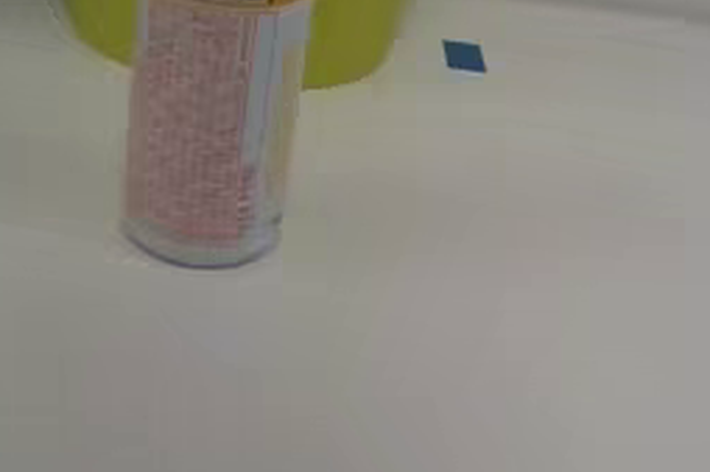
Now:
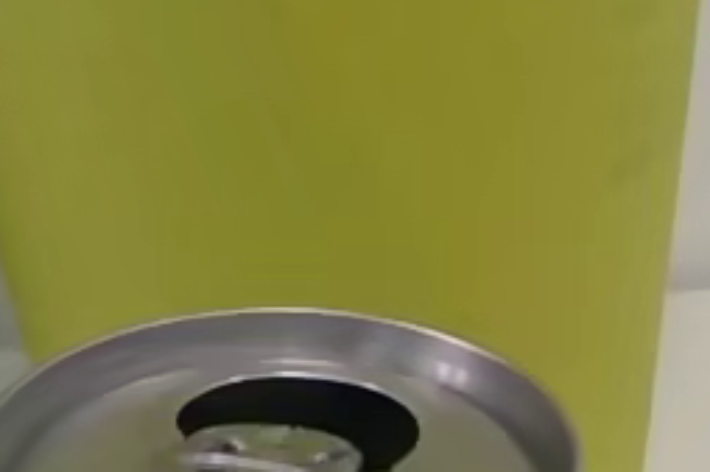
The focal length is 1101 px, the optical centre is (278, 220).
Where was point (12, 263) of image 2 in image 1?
out of view
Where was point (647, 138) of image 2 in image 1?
out of view
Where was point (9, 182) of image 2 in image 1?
out of view
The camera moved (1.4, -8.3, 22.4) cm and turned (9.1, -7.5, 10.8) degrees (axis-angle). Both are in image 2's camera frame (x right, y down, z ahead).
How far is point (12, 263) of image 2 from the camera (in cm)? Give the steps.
Match in image 1: out of view, so can't triangulate
Depth by eye ≈ 25.0 cm
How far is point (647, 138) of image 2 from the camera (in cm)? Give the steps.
Match in image 1: out of view, so can't triangulate
Depth by eye ≈ 22.4 cm
